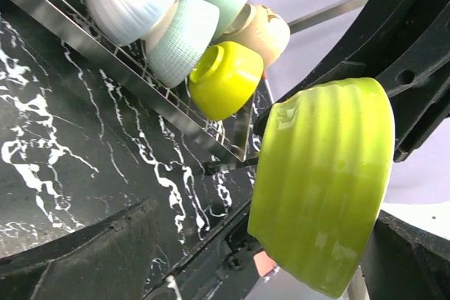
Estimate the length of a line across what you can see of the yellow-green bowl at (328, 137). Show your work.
Real span ≈ 5.1 cm
Opposite edges: (258, 162), (383, 196)
Apparent span = √((383 − 258)² + (196 − 162)²) = 130 px
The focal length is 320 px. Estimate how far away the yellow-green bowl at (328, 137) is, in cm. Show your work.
Depth = focal length × real span / apparent span = 320 × 5.1 / 130 = 12.6 cm
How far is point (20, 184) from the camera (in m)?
0.287
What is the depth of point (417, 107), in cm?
18.5
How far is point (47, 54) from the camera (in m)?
0.324
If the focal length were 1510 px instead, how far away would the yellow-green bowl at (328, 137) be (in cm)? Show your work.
Depth = focal length × real span / apparent span = 1510 × 5.1 / 130 = 59.2 cm
